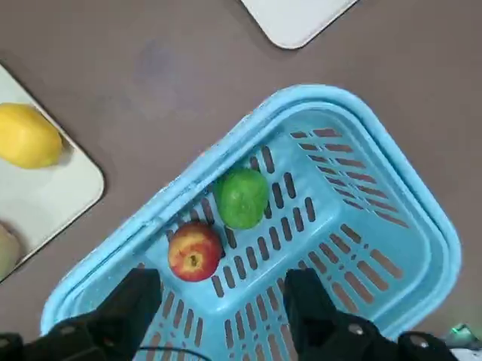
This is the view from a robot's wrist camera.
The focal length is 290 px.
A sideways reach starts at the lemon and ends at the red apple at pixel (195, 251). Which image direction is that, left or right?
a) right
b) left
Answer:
a
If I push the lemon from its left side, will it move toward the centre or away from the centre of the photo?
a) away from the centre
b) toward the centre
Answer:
b
